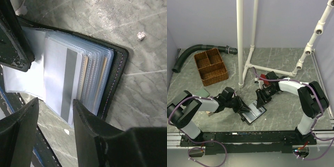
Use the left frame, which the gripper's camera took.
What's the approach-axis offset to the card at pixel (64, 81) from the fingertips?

1.8 centimeters

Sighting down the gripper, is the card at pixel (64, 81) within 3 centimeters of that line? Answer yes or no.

Yes

